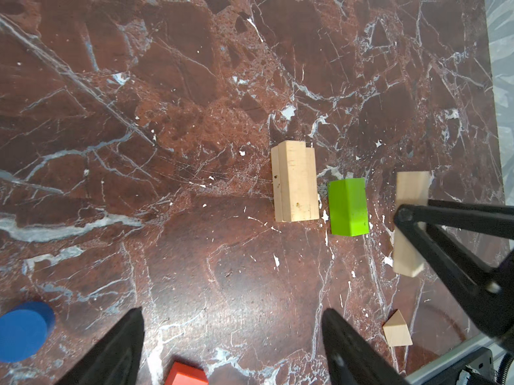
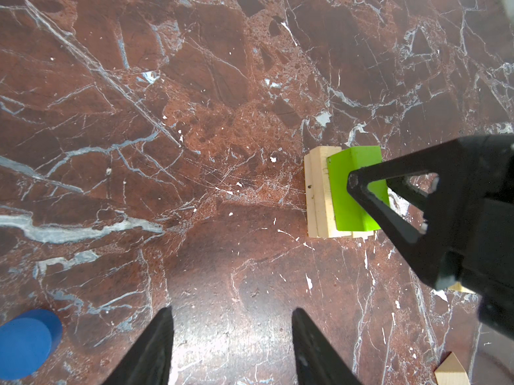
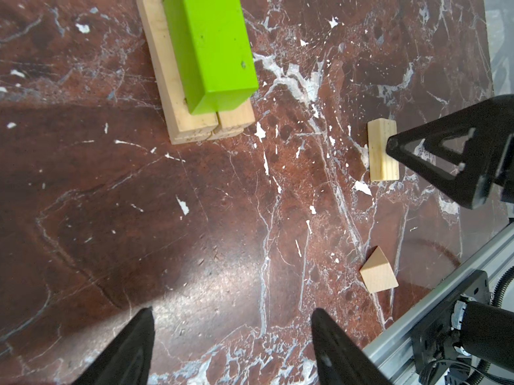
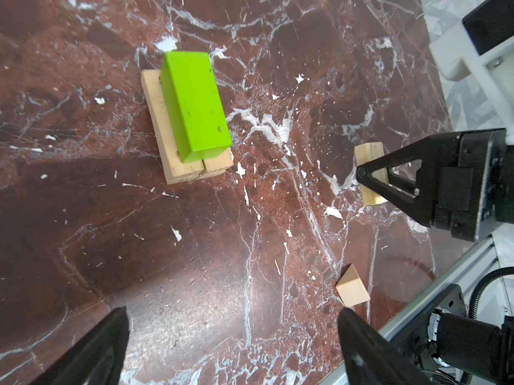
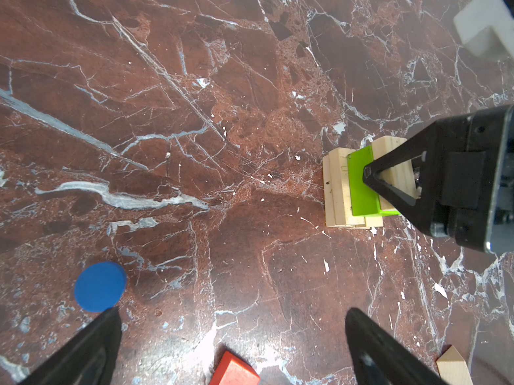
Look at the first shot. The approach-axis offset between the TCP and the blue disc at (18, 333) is 3 cm.
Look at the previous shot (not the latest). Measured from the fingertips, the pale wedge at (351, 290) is 21 cm away.
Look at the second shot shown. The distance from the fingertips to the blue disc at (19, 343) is 13 cm.
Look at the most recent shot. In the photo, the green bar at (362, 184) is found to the right of the gripper.
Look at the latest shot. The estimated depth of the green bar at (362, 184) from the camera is 21 cm.
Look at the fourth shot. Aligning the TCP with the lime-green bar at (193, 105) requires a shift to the left.
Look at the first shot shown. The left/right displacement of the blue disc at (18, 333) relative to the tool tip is 14 cm left.
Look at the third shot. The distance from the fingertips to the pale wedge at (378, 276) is 20 cm.
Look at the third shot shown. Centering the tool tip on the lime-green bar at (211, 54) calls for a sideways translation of 1 cm left.
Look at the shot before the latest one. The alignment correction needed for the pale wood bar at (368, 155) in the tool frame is 14 cm right and 2 cm up.
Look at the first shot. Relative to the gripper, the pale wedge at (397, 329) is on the right.
